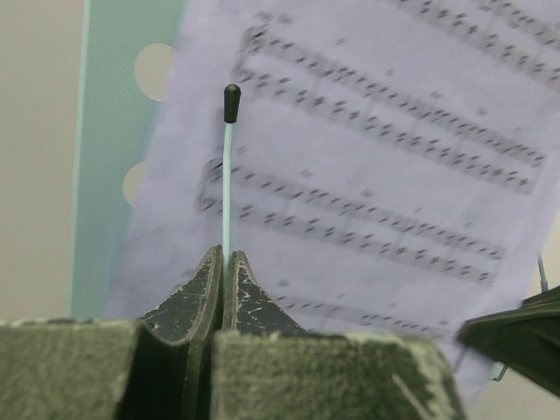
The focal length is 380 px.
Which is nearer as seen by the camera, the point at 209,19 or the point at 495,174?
the point at 209,19

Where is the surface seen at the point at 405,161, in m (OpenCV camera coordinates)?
(0.058, -0.023, 0.182)

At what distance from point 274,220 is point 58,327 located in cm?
13.5

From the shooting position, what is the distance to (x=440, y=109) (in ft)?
0.598

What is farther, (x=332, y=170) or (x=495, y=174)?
(x=495, y=174)

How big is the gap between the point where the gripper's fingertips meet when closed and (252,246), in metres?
0.021

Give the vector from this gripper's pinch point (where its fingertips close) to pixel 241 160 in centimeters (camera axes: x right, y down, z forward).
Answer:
(0.4, -3.9, 1.0)

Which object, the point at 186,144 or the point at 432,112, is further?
the point at 432,112

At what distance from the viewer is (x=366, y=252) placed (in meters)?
0.185

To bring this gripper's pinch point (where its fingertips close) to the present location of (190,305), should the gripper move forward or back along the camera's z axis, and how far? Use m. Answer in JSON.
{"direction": "back", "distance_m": 0.061}

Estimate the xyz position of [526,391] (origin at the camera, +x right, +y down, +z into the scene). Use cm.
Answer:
(46.3, 34.4, 75.2)

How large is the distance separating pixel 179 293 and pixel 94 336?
0.064m

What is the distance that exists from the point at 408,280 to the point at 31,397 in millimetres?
189

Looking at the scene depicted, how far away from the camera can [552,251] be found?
0.730 meters

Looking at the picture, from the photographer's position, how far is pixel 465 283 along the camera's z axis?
207 mm

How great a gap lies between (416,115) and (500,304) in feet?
0.380

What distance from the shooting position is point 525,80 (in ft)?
0.633

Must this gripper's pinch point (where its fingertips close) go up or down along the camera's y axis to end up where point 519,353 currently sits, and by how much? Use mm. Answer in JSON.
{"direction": "down", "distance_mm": 58}

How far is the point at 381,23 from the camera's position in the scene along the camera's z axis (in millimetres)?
166

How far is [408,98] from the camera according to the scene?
0.176 meters

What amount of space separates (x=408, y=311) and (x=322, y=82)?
123mm

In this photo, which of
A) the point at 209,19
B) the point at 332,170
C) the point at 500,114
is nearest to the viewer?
the point at 209,19

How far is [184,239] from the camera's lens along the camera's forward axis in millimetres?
160

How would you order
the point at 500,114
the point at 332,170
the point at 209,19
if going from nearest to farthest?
the point at 209,19 < the point at 332,170 < the point at 500,114

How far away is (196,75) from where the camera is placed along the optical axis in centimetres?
14.4

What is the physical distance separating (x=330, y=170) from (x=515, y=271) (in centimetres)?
12.5

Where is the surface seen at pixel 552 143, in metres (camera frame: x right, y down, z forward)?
(0.140, -0.035, 0.208)
